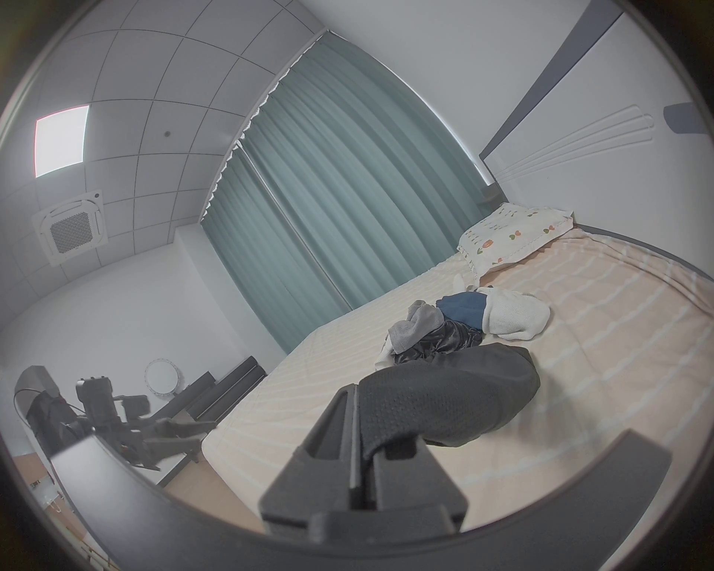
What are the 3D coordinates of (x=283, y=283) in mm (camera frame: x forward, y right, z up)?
(2394, -937, 29)

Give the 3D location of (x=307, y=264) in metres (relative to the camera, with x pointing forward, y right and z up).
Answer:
(2.125, -0.546, 0.242)

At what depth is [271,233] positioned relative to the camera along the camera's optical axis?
2.17 m

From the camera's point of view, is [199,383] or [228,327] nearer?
[199,383]

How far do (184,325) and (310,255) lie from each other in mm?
2194

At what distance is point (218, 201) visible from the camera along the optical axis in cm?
233.3

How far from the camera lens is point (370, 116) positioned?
1.31 metres

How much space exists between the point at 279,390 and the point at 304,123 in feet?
7.37

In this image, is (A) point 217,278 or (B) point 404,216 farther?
(A) point 217,278

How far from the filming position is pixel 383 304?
127.7 centimetres

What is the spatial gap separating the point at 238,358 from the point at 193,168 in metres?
2.74

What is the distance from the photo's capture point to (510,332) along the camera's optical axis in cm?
33.5

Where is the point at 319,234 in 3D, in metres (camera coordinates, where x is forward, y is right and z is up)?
(1.924, -0.376, 0.529)

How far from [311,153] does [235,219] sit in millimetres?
1469

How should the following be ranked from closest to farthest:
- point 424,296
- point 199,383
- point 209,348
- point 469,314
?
point 469,314 < point 424,296 < point 199,383 < point 209,348

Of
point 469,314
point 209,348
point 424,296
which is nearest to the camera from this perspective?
point 469,314

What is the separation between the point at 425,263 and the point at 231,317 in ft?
8.90

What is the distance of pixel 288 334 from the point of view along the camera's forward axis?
108.47 inches

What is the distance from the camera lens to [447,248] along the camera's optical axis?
1525 millimetres

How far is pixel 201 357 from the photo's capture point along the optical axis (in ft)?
7.19

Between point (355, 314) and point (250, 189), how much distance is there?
1.99m

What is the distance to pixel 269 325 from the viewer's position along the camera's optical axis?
112.70 inches

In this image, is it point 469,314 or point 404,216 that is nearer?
point 469,314
